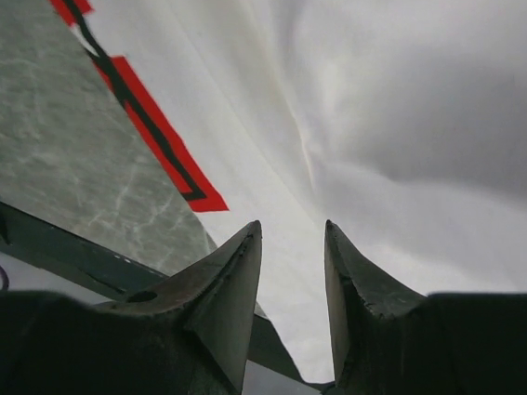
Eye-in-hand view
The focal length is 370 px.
Where does the red strip at (60,9) sit laterally compared with the fingertips in millimeters? 109 left
In the approach direction, what's the distance between the fingertips and the red strip at (60,9) in millimeters? Just the number. 87
